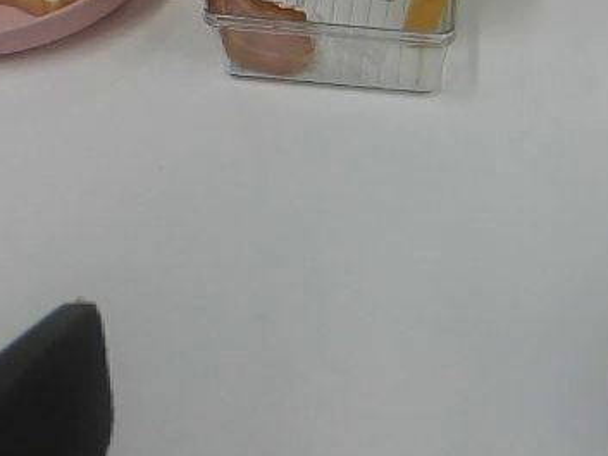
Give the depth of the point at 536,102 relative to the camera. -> Relative to the camera, the point at 536,102 sits at a depth of 46.1 cm.
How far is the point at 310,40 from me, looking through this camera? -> Looking through the camera, the point at 310,40 is about 44.3 cm away.
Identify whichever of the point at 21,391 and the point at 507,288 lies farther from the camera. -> For the point at 21,391 versus the point at 507,288, the deeper object is the point at 507,288.
